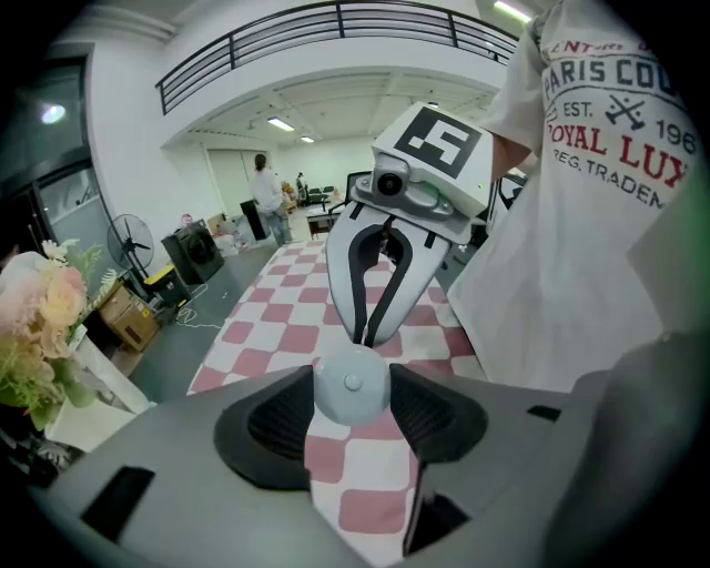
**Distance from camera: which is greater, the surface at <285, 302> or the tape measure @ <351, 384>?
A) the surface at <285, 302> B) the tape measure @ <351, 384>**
A

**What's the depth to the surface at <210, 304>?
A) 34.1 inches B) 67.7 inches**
B

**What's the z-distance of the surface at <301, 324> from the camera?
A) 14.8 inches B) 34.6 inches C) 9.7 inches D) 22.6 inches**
A

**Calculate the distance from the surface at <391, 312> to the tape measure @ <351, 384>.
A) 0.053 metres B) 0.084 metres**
A

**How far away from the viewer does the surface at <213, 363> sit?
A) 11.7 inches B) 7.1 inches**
A

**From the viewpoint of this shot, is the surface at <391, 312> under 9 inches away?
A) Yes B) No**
A

